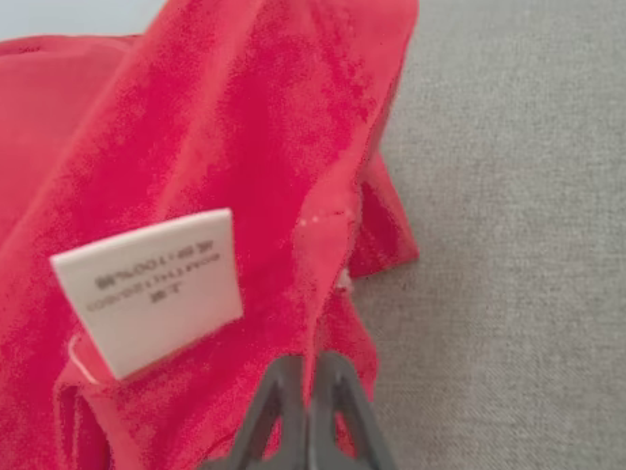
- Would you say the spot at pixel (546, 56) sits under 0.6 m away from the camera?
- Yep.
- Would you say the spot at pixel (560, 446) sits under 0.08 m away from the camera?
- Nope.
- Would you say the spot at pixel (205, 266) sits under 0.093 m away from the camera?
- Nope.
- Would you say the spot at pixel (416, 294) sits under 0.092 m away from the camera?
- Nope.
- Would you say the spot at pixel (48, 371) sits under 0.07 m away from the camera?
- Nope.
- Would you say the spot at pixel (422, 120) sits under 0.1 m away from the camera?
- Nope.
